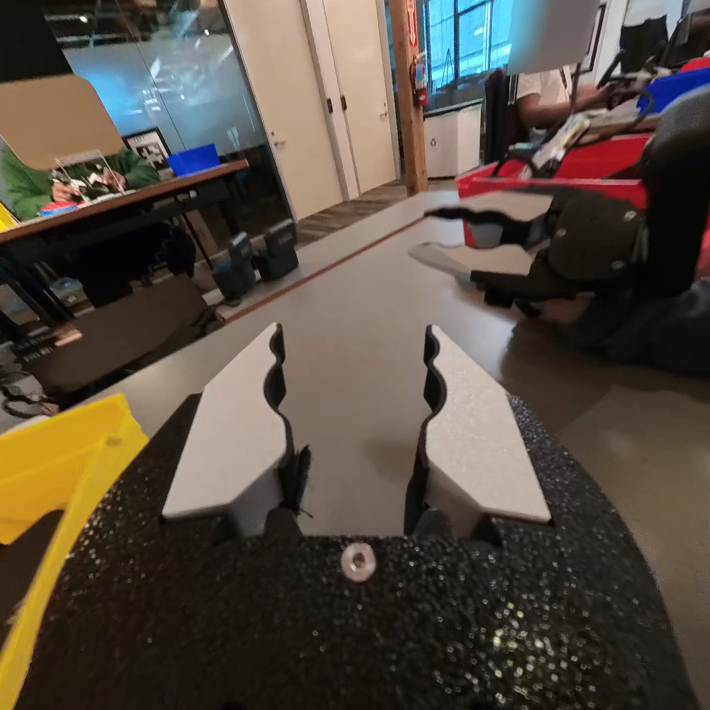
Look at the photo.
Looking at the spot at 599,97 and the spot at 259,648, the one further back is the spot at 599,97.
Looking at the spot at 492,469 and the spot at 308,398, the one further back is the spot at 308,398.
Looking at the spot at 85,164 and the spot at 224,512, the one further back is the spot at 85,164.
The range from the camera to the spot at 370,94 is 164.6 inches.
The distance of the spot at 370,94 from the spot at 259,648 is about 218.6 inches.
